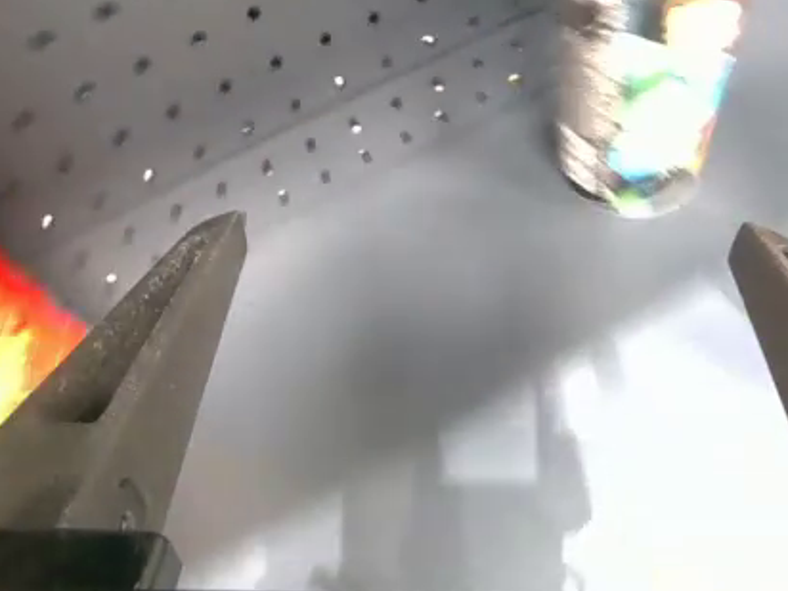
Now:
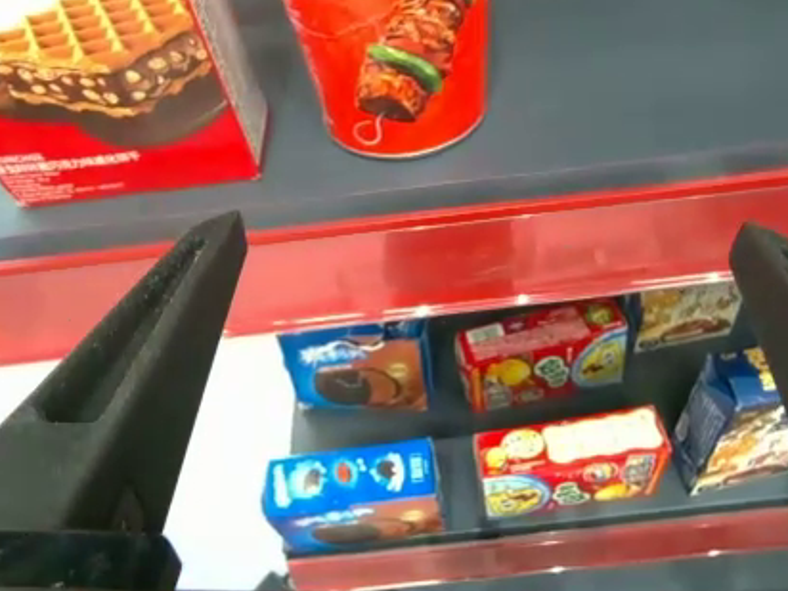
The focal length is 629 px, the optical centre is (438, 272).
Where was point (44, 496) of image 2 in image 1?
on the gripper
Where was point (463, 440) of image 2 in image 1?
out of view
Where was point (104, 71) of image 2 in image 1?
out of view
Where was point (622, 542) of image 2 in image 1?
out of view
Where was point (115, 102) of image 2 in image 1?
out of view
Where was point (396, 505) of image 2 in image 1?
out of view
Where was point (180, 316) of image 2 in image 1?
on the gripper
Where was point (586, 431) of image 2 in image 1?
out of view
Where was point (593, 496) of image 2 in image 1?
out of view
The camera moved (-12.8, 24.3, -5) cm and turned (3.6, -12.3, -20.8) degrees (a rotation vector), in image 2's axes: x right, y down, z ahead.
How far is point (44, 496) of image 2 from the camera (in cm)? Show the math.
Same point in image 1: it moves with the camera, so can't triangulate
Depth ≈ 6.8 cm
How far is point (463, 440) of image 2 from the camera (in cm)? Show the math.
Same point in image 1: out of view, so can't triangulate
Depth ≈ 52.7 cm
